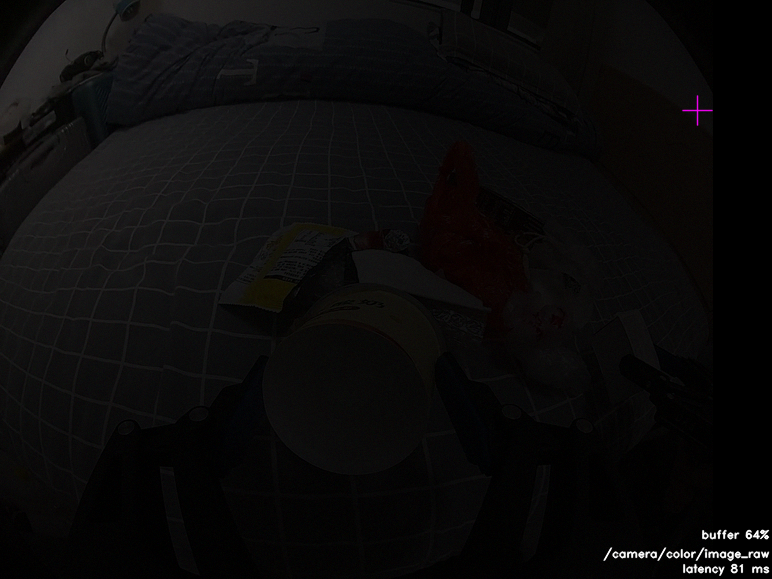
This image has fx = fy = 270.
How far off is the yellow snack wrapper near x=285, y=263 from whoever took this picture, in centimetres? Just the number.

19.6

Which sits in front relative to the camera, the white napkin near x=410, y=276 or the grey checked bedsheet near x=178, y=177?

white napkin

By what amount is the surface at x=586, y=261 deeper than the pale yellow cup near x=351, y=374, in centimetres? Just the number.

12.3

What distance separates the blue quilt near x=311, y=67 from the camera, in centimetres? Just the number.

57.9

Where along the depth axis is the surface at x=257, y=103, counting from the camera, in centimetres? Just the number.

65.8

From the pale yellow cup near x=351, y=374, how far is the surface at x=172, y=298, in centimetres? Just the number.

19.7

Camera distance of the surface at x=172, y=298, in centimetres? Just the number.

20.4

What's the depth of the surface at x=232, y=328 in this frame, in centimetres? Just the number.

19.5

